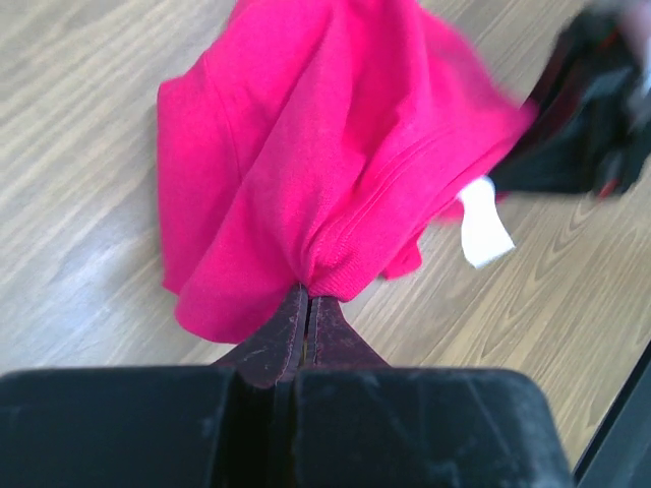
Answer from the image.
Estimate how far from the lens the pink t-shirt near (326, 163) is.
=> The depth is 0.145 meters.
Ranking point (551, 40) and point (79, 85) by distance from the camera, which comes out farther?
=> Probably point (551, 40).
How far back from the lens is point (534, 208)?
=> Close to 0.364 meters.
which of point (602, 442) and point (495, 298) does the camera see from farther away
=> It would be point (602, 442).
Does point (291, 280) or point (453, 237) sit farther from the camera?
=> I think point (453, 237).
Q: distance between the pink t-shirt near (326, 163) and point (495, 298)?
=> Around 0.264 meters.
Tell me how far it is between point (291, 280) and point (602, 442).
=> Roughly 0.455 meters.
